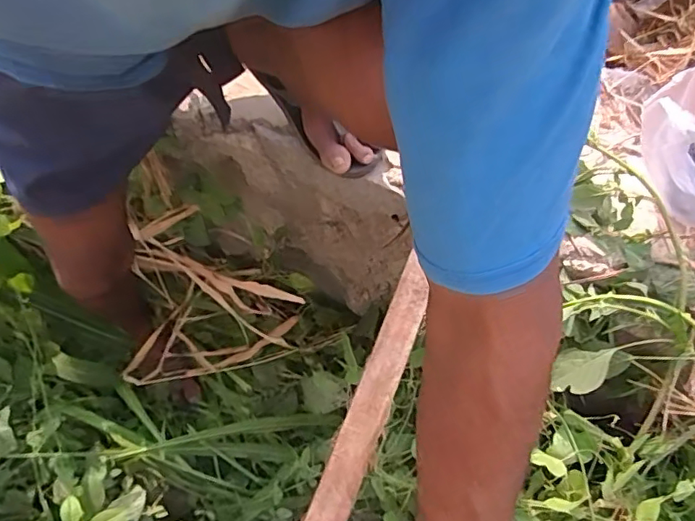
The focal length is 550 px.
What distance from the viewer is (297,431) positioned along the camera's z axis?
1084mm

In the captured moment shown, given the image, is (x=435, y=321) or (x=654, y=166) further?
(x=654, y=166)

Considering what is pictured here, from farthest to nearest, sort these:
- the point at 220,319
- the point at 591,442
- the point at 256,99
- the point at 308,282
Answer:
the point at 220,319 → the point at 308,282 → the point at 256,99 → the point at 591,442

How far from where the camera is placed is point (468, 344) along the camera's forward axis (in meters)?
0.282

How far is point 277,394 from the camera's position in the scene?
1.099m

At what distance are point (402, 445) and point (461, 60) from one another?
68.5cm

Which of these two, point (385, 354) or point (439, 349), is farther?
point (385, 354)

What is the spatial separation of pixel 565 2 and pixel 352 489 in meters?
0.457

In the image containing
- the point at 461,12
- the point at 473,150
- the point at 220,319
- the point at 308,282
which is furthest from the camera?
the point at 220,319

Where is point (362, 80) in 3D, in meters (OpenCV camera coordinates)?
(0.009, -0.089, 0.274)

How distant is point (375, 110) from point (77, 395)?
3.242 ft

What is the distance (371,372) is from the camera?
1.823 ft

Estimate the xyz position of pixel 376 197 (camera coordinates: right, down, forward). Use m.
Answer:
(0.043, -0.081, 0.715)

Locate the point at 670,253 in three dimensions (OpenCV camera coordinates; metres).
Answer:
(0.397, -0.009, 0.620)

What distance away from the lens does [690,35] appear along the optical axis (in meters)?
0.765

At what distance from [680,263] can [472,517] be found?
45.6cm

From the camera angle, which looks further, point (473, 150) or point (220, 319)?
point (220, 319)

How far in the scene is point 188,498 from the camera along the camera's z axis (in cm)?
104.8

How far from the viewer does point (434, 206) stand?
9.44 inches

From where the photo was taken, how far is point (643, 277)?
62.5 centimetres

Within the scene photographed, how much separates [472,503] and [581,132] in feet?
0.714

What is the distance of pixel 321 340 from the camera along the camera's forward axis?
1021mm

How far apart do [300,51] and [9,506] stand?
87.7 cm
